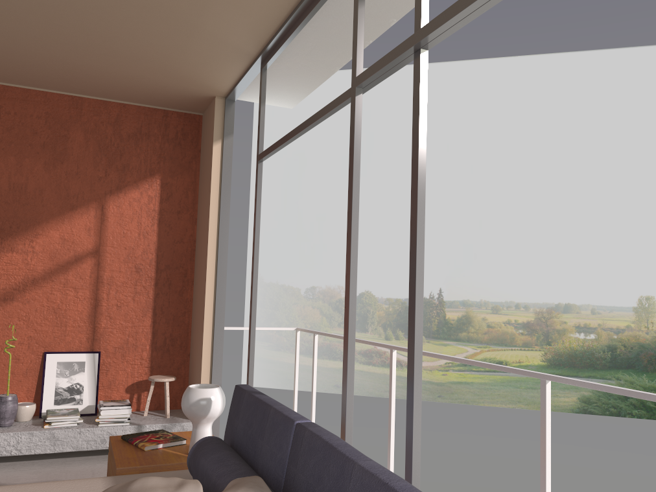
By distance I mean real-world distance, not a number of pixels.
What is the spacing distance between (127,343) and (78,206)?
133 cm

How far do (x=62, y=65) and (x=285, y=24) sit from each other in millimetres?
2058

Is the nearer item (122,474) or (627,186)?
(122,474)

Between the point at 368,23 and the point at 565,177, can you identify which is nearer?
the point at 368,23

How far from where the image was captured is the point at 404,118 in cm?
2210

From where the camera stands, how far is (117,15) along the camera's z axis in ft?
12.2

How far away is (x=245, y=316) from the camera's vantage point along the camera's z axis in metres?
23.2

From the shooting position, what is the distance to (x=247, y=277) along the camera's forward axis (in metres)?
23.3

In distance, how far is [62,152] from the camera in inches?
205

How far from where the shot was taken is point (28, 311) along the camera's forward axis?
500cm

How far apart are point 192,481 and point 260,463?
0.37 m

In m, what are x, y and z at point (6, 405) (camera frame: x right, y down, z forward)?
(-2.54, 1.26, 4.53)

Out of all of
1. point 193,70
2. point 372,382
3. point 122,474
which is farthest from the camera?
point 372,382

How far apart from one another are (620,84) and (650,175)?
3.36m

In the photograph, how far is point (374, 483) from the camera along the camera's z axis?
4.77ft

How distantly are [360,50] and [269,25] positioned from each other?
1317 millimetres

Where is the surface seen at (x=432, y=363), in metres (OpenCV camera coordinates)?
(3.80, 4.28, 20.98)

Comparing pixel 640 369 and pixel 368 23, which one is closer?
pixel 368 23

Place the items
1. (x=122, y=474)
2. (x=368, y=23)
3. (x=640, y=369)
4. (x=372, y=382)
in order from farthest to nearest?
(x=372, y=382)
(x=640, y=369)
(x=368, y=23)
(x=122, y=474)

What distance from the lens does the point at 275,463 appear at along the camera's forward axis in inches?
81.6

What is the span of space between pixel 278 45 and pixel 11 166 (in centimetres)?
272

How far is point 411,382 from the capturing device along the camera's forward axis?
216 centimetres

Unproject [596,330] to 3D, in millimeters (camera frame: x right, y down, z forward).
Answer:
(9114, 2887, 19571)
